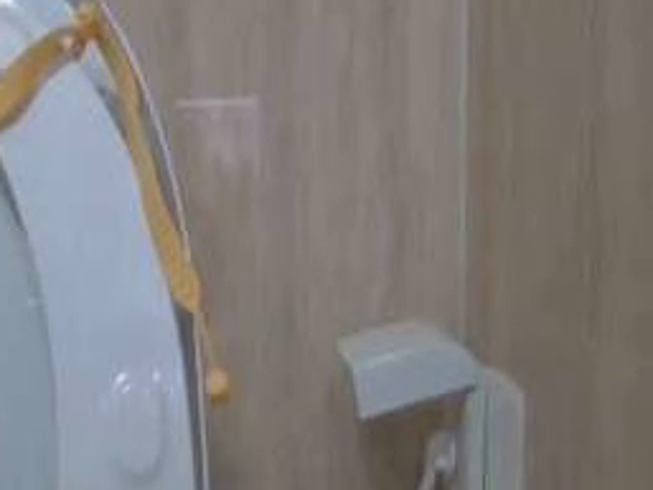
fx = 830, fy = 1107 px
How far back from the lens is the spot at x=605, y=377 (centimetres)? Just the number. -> 61.1
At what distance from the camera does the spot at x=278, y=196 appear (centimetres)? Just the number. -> 84.0
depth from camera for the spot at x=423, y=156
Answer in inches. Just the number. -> 34.2
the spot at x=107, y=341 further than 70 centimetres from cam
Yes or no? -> No
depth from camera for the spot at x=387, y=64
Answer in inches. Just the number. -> 33.9
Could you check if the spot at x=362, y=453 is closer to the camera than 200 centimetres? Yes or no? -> Yes
